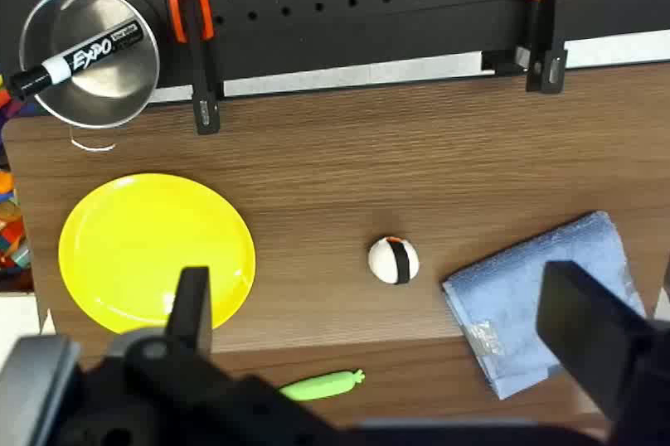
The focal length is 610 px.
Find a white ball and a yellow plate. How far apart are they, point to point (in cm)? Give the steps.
White ball: pixel (392, 249), depth ~ 57.7 cm
Yellow plate: pixel (152, 225), depth ~ 58.4 cm
Offset in the image plane ~ 23.0 cm
Depth offset = 58.4 - 57.7 = 0.7 cm
Distance = sqrt(offset in the image plane**2 + depth offset**2) = sqrt(23.0**2 + 0.7**2) = 23.0 cm
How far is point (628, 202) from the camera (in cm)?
59.6
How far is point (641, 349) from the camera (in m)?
0.12
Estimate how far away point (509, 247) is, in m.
0.62
